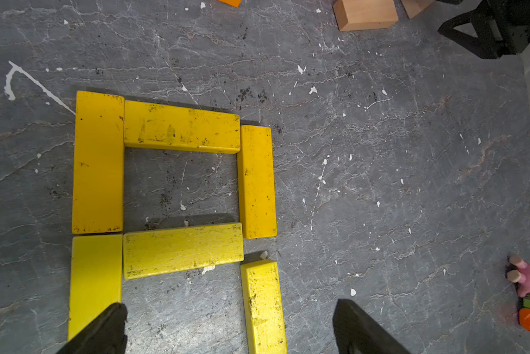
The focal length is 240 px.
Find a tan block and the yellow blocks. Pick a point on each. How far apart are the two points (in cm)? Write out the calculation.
Tan block: pixel (366, 12), depth ≈ 27.3 cm
Yellow blocks: pixel (182, 127), depth ≈ 18.3 cm
Difference in the image plane ≈ 24.3 cm
Depth difference = 27.3 − 18.3 = 9.0 cm
Distance = √(difference in the image plane² + depth difference²) = √(24.3² + 9.0²) = 25.9 cm
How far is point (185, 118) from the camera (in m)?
0.185
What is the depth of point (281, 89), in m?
0.238
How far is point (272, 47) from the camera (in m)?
0.239
